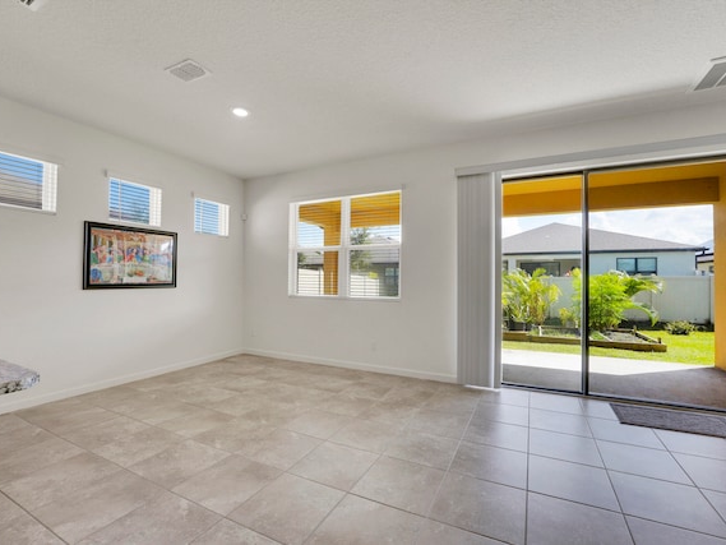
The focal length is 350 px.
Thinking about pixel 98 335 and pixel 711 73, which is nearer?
pixel 711 73

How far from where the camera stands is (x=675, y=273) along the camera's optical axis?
350cm

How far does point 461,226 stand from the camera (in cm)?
408

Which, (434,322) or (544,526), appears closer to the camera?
(544,526)

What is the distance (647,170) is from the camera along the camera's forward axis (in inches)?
140

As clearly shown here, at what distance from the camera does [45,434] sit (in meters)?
2.77

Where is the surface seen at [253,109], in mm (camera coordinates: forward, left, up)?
(3413, 1058, 1579)

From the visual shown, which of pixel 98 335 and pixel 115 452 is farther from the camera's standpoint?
pixel 98 335

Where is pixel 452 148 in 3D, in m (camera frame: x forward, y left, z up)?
(4.22, -1.08, 1.49)

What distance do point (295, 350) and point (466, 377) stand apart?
8.30ft

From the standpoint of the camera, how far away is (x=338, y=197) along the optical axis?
16.2 ft

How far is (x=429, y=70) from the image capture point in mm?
2751

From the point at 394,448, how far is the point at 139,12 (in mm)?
3336

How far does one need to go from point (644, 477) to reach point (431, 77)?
126 inches

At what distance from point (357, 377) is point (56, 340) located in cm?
319

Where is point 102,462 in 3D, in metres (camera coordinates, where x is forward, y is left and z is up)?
(2.36, 1.73, -1.26)

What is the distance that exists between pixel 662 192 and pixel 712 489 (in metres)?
2.83

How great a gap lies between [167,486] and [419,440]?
169cm

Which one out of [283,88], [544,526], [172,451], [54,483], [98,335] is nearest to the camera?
[544,526]

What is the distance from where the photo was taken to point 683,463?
234 cm

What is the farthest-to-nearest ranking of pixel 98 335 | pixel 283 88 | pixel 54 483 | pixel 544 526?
pixel 98 335 > pixel 283 88 > pixel 54 483 > pixel 544 526

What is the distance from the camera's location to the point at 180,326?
4.79 m

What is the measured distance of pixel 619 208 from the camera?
3.71 meters
